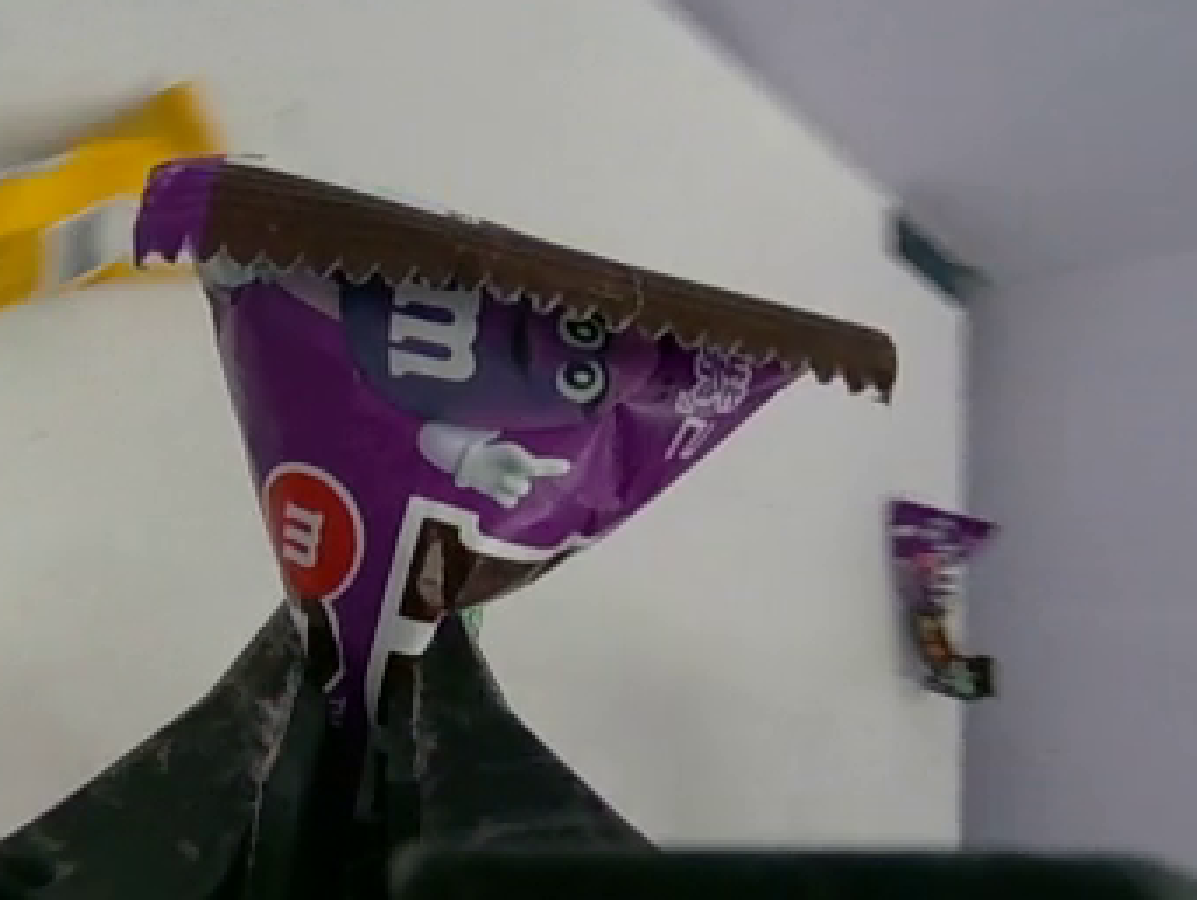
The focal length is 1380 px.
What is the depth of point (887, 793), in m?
0.791
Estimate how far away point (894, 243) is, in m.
0.871
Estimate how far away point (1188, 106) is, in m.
0.747
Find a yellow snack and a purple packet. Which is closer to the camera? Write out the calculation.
Yellow snack: at (36, 229), depth ≈ 38.3 cm
Purple packet: at (929, 544), depth ≈ 81.0 cm
Compare the depths: 38.3 < 81.0
Closer to the camera: yellow snack
